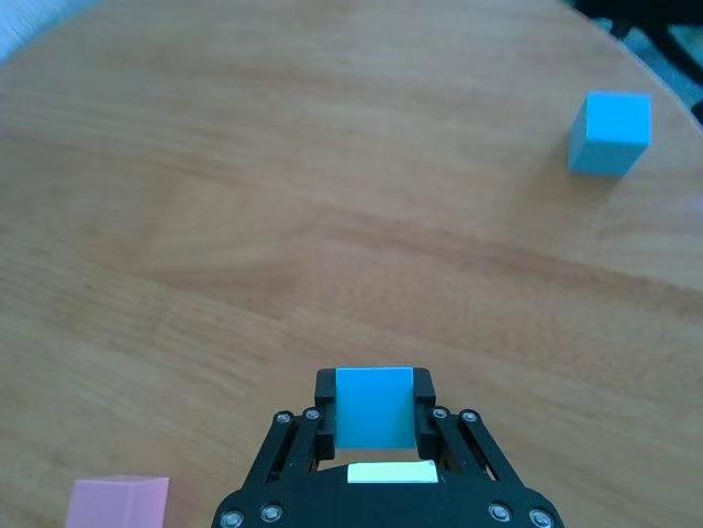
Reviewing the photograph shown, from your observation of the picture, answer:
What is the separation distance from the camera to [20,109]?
344 millimetres

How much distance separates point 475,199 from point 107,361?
235 millimetres

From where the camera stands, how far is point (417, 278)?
238 millimetres

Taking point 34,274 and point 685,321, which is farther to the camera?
point 34,274

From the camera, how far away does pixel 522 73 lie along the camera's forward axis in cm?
27.7

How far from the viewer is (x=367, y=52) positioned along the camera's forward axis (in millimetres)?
305

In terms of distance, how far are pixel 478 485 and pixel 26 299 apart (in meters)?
0.297

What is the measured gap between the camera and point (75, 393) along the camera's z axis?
247mm

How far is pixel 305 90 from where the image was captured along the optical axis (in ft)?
0.987

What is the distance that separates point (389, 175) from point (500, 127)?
2.94 inches

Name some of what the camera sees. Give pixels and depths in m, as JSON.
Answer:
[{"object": "light blue building block", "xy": [375, 407], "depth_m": 0.161}]

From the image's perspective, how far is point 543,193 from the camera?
0.244m

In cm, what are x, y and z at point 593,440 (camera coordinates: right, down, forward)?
(11.4, 7.9, 19.6)

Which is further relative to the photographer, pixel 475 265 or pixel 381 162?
pixel 381 162

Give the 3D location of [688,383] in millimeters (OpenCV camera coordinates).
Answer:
(159, 53, 198)

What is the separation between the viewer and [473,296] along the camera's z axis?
230 millimetres

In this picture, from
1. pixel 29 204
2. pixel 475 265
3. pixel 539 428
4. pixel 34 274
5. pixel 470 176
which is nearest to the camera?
pixel 539 428

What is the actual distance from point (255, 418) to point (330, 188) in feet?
0.461
